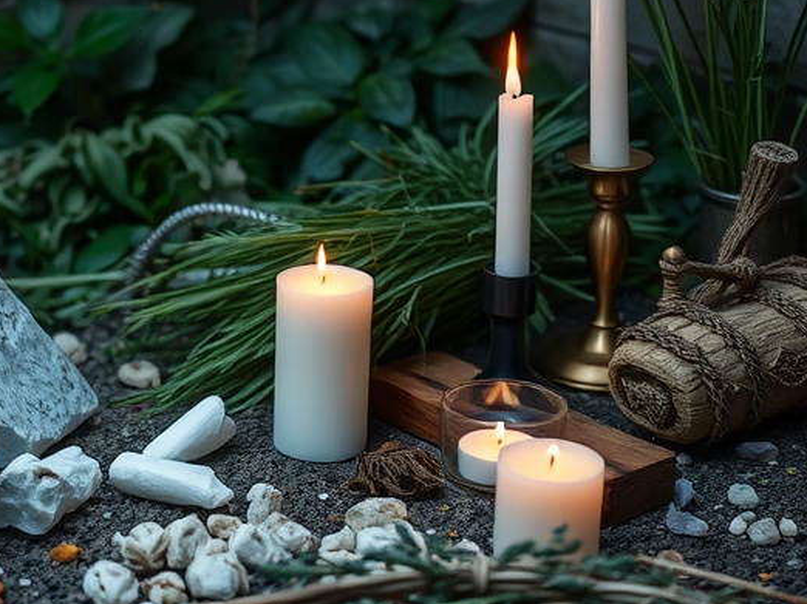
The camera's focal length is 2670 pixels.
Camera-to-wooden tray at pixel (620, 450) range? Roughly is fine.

The camera is 1.7 metres from the wooden tray at pixel (620, 450).

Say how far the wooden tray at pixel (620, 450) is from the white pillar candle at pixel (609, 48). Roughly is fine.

I get 0.3 metres.

